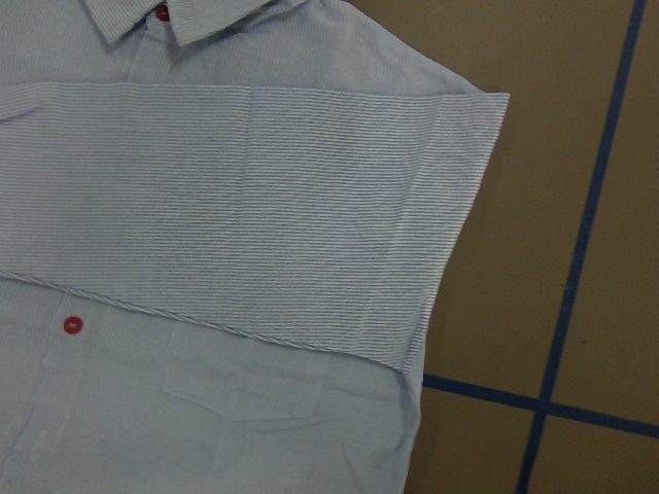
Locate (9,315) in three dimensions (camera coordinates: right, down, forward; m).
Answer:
(-0.229, 0.050, 0.339)

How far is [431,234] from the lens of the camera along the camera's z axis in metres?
0.359

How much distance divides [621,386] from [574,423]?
0.160ft

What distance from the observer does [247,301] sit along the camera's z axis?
35.2 centimetres

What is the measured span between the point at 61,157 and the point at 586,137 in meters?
0.404

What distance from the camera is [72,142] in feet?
1.139

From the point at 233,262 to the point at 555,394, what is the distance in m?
0.270

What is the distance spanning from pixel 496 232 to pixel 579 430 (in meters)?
0.169

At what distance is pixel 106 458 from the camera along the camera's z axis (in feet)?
1.111

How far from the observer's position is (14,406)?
339 millimetres

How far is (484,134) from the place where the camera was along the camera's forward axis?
0.368 m

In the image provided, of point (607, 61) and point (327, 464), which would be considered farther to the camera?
point (607, 61)

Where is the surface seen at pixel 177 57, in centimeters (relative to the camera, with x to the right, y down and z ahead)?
(-11.5, -14.1, 35.7)

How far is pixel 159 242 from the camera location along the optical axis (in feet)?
1.142

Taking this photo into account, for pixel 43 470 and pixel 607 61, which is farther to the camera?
pixel 607 61

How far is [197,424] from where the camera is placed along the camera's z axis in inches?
13.48

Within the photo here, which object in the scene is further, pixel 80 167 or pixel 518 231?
pixel 518 231

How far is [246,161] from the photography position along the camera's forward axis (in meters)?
0.358

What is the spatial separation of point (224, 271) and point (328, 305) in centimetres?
8.1

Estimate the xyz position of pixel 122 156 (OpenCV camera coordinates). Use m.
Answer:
(-0.153, -0.065, 0.350)

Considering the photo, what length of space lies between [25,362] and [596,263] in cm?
43.8
